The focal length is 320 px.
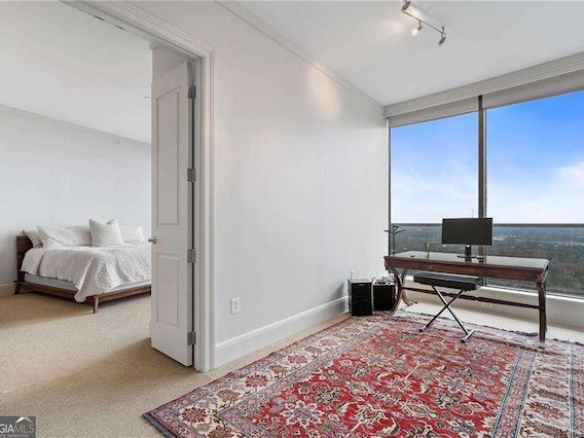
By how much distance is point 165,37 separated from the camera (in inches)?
81.3

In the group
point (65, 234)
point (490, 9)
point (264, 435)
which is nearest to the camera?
point (264, 435)

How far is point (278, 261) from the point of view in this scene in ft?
9.44

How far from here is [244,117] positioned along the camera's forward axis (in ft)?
8.45

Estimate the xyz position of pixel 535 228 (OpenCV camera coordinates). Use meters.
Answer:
(2.84, 0.11, 3.61)

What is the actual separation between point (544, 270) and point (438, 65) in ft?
7.67

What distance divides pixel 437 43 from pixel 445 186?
6.46 feet

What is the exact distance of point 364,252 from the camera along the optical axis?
162 inches

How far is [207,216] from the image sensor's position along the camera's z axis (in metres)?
2.29

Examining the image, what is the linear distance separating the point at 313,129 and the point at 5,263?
4938mm

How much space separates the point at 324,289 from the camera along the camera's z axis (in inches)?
135

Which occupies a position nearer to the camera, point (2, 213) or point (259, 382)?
point (259, 382)

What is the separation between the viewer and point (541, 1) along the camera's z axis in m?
2.40

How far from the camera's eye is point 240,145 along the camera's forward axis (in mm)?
2546

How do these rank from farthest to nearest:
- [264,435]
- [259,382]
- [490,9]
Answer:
[490,9], [259,382], [264,435]

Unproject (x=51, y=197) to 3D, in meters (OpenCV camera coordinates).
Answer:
(-3.95, -0.35, 5.30)

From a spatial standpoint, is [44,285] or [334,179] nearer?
[334,179]

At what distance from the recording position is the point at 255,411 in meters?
1.75

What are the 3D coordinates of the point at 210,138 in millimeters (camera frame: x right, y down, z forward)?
(-594, -590, 2318)

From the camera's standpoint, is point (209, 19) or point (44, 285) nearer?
point (209, 19)

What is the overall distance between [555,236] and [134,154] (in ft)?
23.2

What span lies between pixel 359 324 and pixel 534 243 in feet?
7.62

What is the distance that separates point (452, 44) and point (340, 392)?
127 inches
